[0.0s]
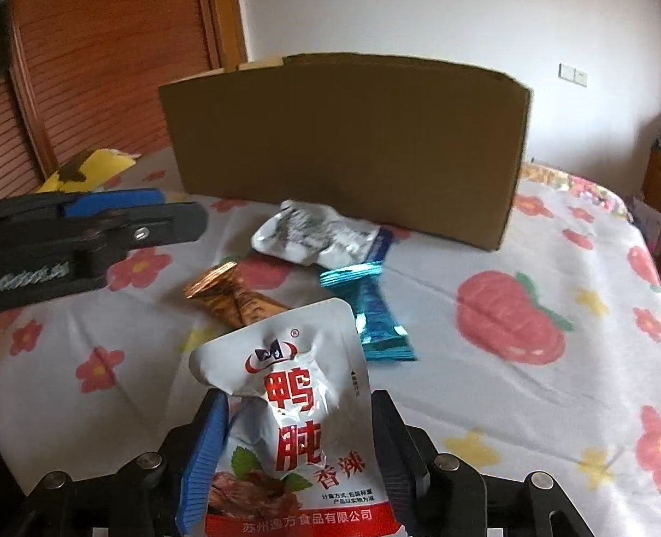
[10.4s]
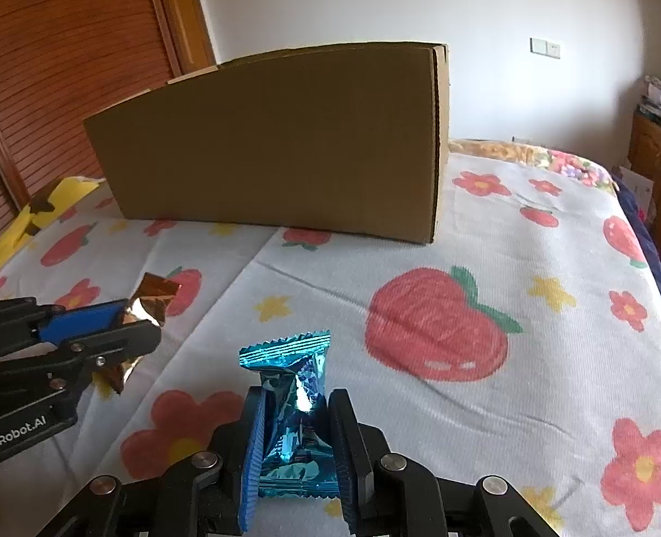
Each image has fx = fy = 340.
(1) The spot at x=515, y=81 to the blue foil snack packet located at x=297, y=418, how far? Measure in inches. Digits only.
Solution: 77.0
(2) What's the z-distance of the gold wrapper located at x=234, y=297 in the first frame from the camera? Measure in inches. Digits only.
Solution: 6.9
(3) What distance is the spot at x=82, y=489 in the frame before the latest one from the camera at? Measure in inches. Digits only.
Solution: 2.0
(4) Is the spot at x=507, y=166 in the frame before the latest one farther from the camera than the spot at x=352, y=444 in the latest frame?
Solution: Yep.
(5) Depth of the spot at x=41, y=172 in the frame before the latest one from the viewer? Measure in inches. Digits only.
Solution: 22.2
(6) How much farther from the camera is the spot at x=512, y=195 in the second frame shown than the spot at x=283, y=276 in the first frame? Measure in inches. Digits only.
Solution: 2.0
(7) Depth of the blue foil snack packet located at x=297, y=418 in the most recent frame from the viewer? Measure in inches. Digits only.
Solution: 4.0
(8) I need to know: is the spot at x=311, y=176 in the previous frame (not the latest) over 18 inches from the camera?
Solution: Nope.
